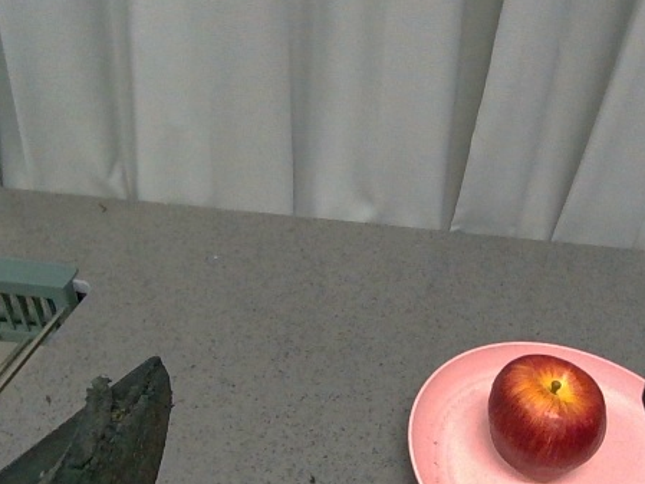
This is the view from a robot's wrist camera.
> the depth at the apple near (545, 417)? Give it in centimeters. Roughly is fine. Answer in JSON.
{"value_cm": 36}
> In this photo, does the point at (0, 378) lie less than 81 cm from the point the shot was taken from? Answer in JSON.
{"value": true}
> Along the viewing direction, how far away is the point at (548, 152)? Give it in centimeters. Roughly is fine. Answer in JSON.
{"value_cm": 66}
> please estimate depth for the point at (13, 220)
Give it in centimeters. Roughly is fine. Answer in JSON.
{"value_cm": 71}
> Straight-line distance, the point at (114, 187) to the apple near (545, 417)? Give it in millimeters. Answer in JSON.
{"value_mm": 615}
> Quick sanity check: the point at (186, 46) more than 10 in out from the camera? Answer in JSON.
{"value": true}
